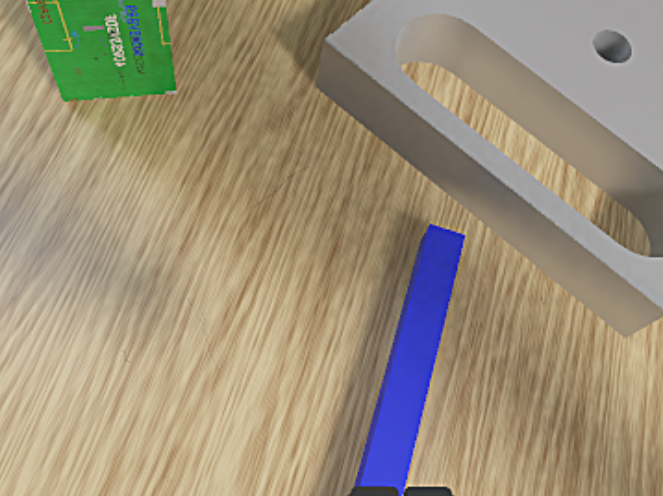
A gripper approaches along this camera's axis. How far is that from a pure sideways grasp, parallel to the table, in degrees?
65
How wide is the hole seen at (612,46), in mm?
17
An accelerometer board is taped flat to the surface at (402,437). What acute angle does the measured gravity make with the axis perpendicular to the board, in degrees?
0
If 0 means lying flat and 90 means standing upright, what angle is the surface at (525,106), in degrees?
90
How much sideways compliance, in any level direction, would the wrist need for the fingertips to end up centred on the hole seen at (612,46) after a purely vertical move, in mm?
213
